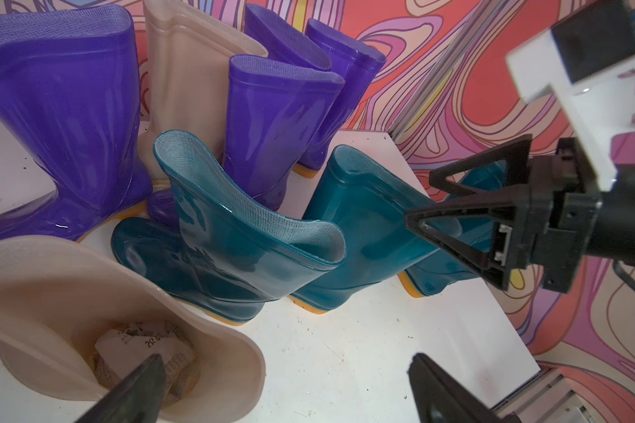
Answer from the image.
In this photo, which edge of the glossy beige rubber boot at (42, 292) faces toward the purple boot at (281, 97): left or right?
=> Right.
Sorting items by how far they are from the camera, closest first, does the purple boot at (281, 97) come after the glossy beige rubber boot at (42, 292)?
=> Yes.
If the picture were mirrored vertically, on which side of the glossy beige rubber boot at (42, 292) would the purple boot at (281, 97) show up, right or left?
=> Right.
